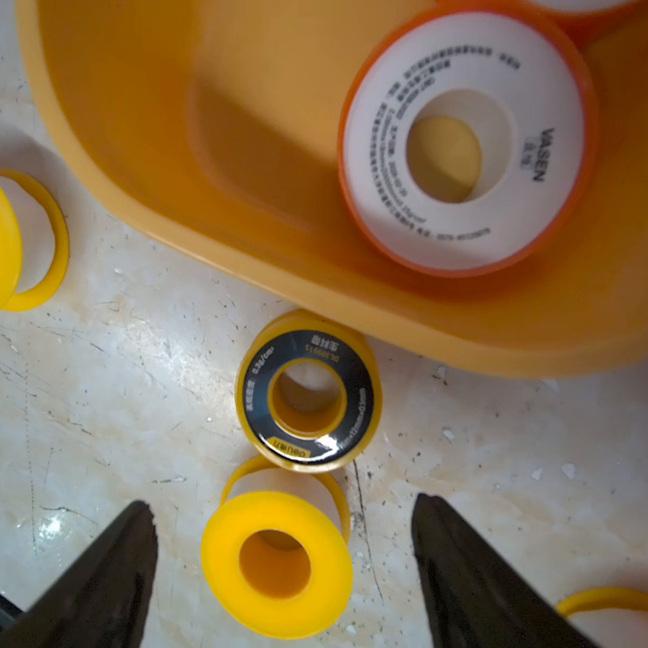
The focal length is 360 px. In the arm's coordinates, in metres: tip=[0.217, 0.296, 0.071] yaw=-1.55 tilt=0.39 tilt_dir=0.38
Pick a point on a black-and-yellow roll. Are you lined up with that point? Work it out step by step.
Black-and-yellow roll: at (306, 439)
Spot straight below the gripper: (304, 445)
Gap right in the image ≈ 0.000 m
Gap up in the image ≈ 0.003 m
Image right, in the arm's axes = (cos(yaw), sin(yaw)) = (cos(-1.55), sin(-1.55)) = (0.021, -1.000)
Image up, in the arm's axes = (-sin(yaw), cos(yaw)) = (1.000, 0.021)
Move = gap right × image right + gap up × image up = 0.000 × (0.021, -1.000) + 0.003 × (1.000, 0.021) = (0.003, 0.000) m
Goal = tip + move = (0.217, 0.296) + (0.003, 0.000) = (0.220, 0.296) m
Length of the move = √(0.003² + 0.000²) = 0.003 m
Lined up (within 0.02 m)? 0.003 < 0.02, so yes
